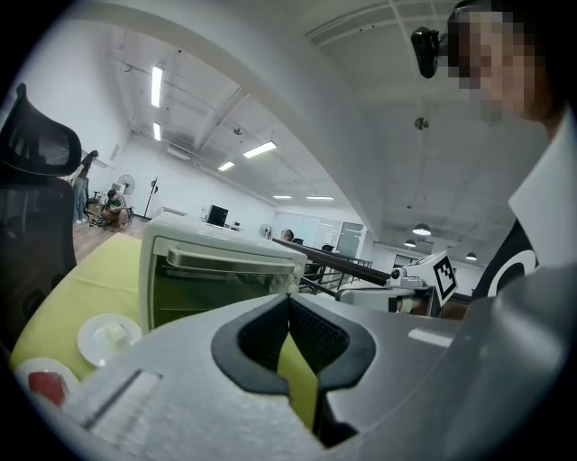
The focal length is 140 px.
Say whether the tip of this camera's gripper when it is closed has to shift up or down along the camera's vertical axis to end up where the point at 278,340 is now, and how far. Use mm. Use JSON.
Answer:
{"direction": "down", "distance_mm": 32}

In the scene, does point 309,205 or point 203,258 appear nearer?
point 203,258

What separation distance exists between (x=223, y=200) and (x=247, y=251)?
5.953m

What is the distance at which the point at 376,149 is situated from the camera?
221.1 centimetres

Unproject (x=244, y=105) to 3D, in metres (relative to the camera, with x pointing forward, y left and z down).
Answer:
(2.366, 0.951, -2.735)

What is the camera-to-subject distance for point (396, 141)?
1856 mm

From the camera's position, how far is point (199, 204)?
191.19 inches

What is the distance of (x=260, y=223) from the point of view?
6.228 metres

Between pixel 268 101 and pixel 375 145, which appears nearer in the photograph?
pixel 268 101

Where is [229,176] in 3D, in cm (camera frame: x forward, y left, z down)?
(564.4, 259.6, -227.9)

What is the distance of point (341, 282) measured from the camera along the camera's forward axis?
10.294 ft

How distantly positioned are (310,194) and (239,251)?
5.811m

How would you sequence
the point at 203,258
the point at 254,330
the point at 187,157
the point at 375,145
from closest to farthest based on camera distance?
the point at 254,330 < the point at 203,258 < the point at 375,145 < the point at 187,157

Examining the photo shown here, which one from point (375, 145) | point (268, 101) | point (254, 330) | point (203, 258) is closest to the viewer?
point (254, 330)

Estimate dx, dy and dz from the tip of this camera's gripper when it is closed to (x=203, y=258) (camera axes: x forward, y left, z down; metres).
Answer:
(0.104, 0.155, 0.002)

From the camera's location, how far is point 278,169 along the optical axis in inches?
189.07

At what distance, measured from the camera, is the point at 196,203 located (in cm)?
478.5

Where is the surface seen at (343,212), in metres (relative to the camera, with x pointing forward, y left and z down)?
(5.437, -2.333, -0.610)

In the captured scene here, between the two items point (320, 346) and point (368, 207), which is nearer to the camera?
point (320, 346)

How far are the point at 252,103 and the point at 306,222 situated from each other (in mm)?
4627

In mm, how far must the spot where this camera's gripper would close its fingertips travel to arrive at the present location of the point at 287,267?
262

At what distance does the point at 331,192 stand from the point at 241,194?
12.880 ft

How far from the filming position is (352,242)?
4987 mm

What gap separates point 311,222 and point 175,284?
5718 millimetres

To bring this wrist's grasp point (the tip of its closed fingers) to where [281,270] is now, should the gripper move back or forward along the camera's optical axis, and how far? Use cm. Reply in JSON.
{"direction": "forward", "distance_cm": 24.0}

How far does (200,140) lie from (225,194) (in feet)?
7.900

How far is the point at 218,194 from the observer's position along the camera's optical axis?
5353 millimetres
